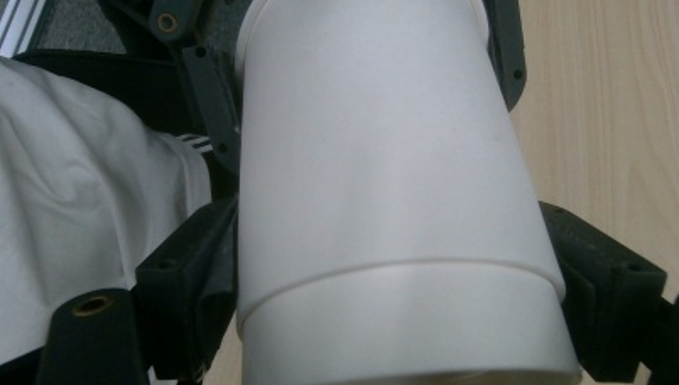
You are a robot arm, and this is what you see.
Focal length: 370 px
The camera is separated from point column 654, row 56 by 25.7cm.
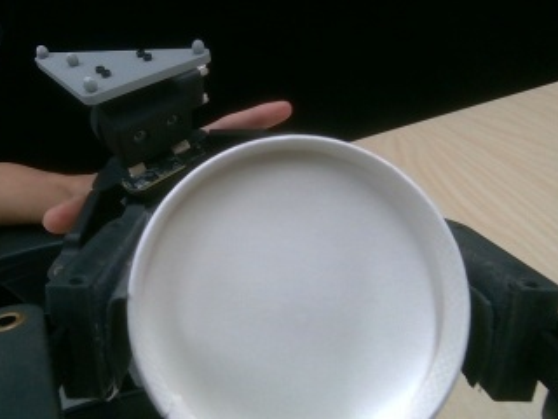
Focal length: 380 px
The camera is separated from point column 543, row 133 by 40.5cm.
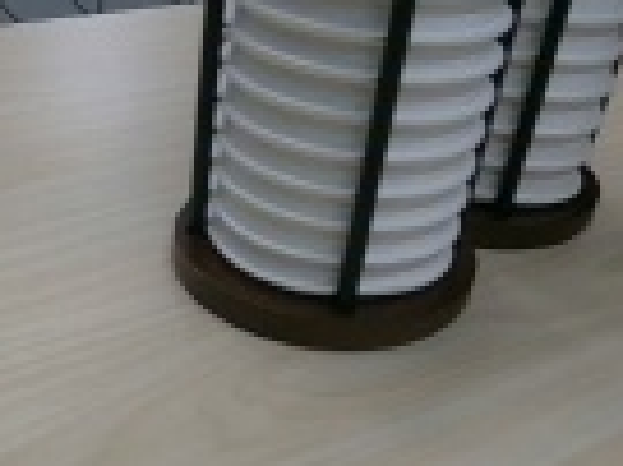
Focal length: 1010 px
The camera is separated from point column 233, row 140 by 31.6cm.
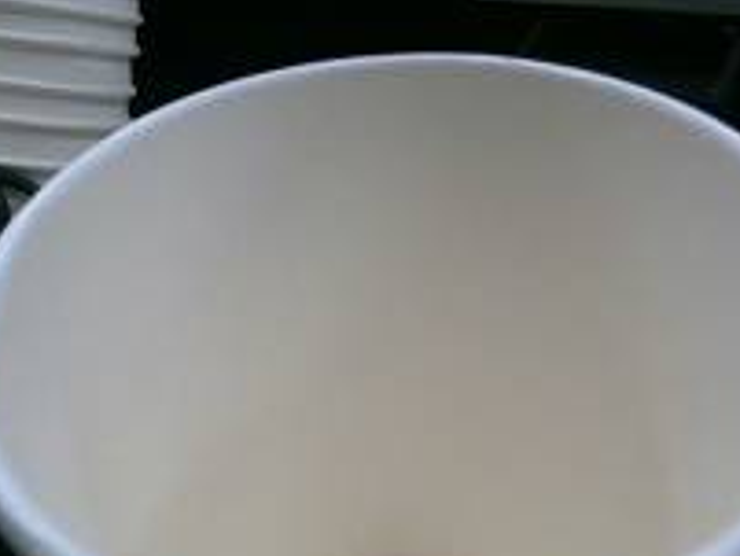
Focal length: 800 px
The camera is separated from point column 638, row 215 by 9.1cm.
